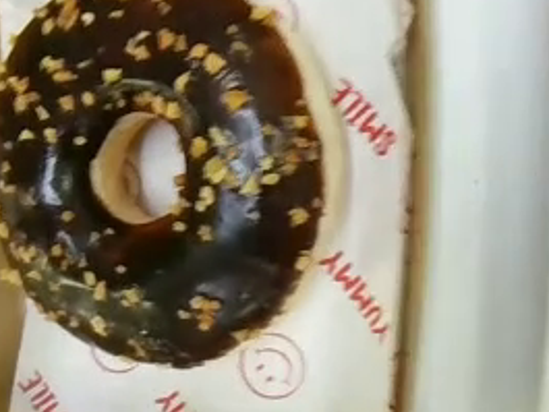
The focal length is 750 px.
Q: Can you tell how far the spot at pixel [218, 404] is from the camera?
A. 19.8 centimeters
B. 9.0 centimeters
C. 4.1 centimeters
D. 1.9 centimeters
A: A
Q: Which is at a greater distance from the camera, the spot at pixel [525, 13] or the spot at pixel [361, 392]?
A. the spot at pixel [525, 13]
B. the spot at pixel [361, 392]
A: B
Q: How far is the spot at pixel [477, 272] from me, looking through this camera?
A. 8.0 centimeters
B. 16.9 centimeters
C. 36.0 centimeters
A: B
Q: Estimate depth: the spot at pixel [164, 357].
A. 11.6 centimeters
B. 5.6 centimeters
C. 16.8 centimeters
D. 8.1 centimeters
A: C
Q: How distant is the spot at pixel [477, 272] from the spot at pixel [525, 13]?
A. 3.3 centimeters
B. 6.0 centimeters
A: B
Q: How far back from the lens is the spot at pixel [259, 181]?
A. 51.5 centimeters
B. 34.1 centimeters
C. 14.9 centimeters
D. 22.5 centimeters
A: C
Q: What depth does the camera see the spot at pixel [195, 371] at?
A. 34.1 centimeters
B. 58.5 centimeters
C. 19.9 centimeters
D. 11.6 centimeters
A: C
